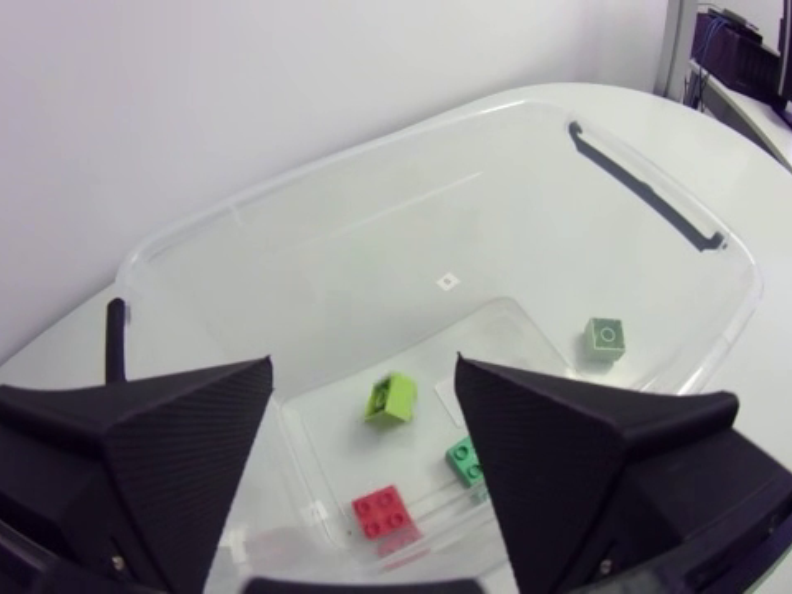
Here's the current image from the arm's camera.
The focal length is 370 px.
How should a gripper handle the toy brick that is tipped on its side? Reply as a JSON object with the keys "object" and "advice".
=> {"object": "lime brick", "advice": "Close the jaws gently on two opposite flat sides, allowing for its tilt, and lift it straight up clear of the bin walls."}
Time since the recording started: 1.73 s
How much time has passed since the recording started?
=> 1.73 seconds have passed since the recording started.
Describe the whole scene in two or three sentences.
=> A clear plastic bin sits on a white surface beside a pale wall, with a few colourful toy bricks in and around it. Two dark gripper jaws reach in from the bottom of the view. Some dark equipment with cables is visible in the top right corner.
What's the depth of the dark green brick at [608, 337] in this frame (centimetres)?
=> 26.0
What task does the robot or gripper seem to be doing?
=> Picking up or sorting toy bricks
